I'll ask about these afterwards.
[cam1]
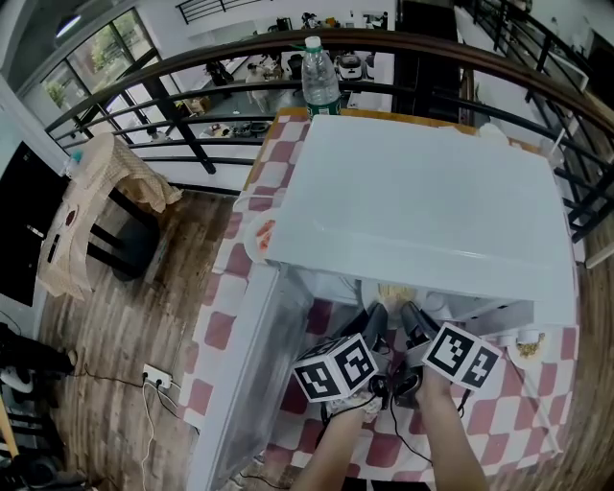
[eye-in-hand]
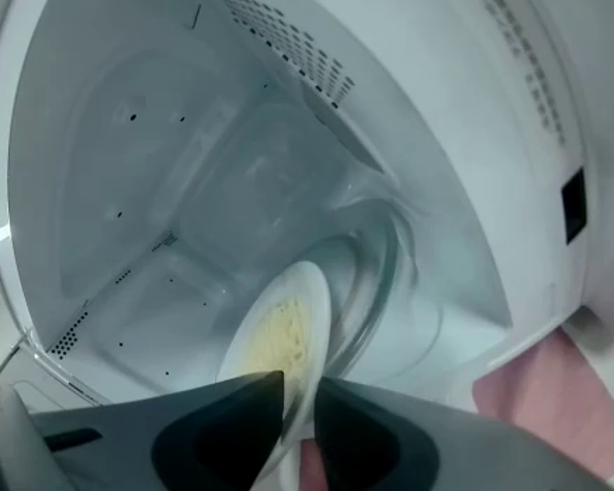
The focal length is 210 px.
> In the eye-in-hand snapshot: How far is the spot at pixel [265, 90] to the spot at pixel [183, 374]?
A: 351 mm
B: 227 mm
A: 351 mm
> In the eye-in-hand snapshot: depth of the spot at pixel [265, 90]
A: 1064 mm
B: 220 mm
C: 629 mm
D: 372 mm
B: 220 mm
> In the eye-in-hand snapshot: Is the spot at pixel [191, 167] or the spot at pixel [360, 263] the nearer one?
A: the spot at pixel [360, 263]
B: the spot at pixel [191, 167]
A: the spot at pixel [360, 263]
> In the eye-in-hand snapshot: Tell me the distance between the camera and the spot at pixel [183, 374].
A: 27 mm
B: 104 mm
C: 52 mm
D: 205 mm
D: 205 mm
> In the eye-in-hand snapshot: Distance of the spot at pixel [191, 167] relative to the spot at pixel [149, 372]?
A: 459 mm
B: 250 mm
B: 250 mm
